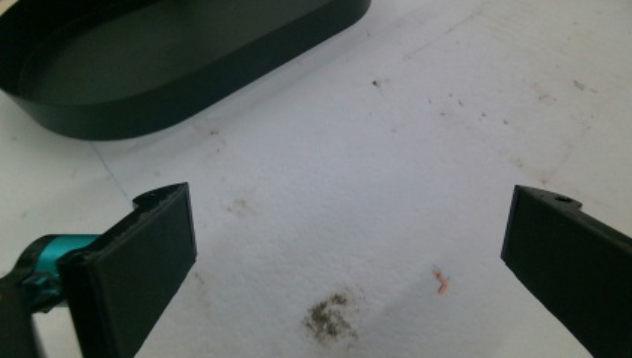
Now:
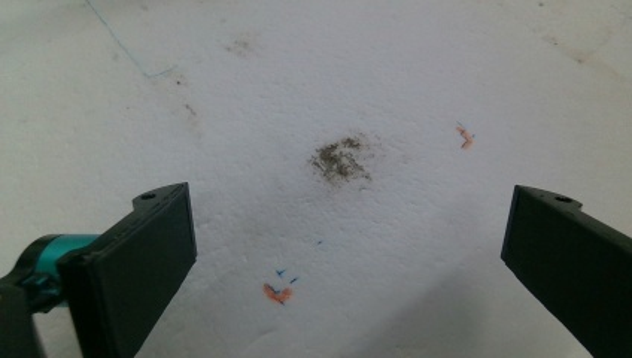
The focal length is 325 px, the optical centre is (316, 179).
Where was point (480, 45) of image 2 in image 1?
[452, 174]
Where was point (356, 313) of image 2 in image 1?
out of view
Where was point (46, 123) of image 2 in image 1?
hidden
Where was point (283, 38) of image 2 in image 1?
[276, 189]
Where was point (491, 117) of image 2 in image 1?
[464, 252]
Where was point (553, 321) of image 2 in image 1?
out of view
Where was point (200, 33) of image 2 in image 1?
[204, 193]
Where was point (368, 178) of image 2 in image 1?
[356, 331]
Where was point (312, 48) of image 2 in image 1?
[301, 197]
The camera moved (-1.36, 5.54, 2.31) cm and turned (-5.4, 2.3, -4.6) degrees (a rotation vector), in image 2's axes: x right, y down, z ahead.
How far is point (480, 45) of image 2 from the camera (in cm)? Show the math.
Same point in image 1: (452, 174)
Lens distortion: small
With the camera's turn undone = (452, 174) rotated by (5.4, -2.3, 4.6) degrees = (439, 154)
Shift in y = 154 − 45 = 109 px
Pixels from centre = 154 − 179 = -25 px
Depth = (focal length × move down − pixels from centre × move ahead) / shift = (325 × 5.54 − (-25) × 2.31) / 109 = (1800.5 − (-57.75)) / 109 = 1858.25 / 109 = 17.0 cm
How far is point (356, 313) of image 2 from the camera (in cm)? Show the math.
Same point in image 1: out of view, so can't triangulate
Estimated depth ≈ 10.4 cm
